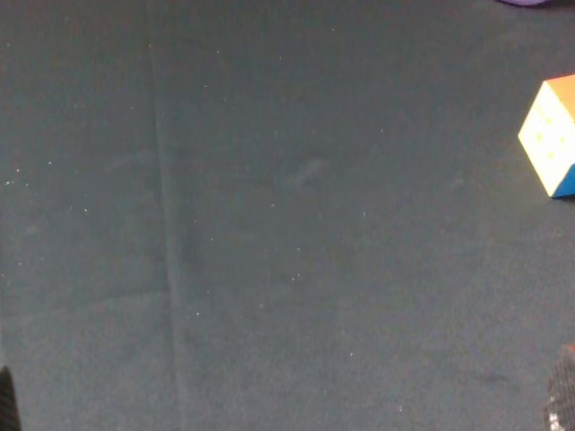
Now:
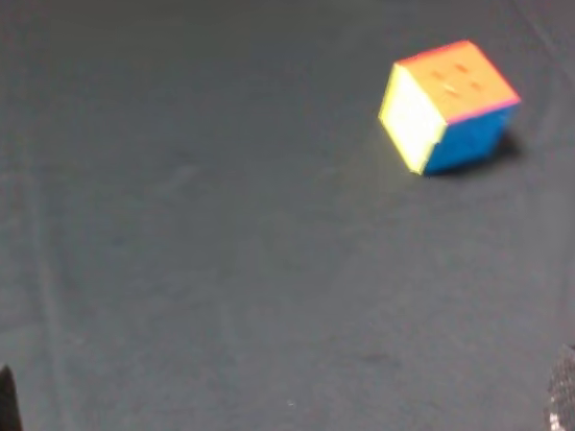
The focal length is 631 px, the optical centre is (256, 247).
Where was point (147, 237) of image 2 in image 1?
[270, 225]
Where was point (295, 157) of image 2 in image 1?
[425, 165]
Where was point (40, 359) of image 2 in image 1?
[160, 327]
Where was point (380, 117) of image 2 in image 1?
[519, 133]
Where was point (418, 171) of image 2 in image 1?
[554, 194]
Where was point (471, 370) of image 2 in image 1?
out of view
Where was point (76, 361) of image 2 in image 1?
[194, 334]
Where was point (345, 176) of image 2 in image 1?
[475, 190]
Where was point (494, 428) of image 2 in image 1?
out of view
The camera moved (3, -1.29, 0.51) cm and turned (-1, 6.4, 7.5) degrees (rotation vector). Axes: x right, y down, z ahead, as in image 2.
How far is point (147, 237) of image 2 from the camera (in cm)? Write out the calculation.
In image 1: (270, 225)
Lens distortion: small
With the camera's turn undone = (270, 225) rotated by (1, -6.4, -7.5) degrees = (196, 217)
Disparity in x = 196 - 147 = 49 px
Pixels from centre = 196 - 256 = -60 px
Depth = (focal length * move right - pixels from centre * move ahead) / disparity = (631 * 3 - (-60) * 0.51) / 49 = (1893 - (-30.6)) / 49 = 1923.6 / 49 = 39.3 cm
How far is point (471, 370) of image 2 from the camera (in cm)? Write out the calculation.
In image 1: out of view, so can't triangulate
Depth by eye ~ 36.3 cm
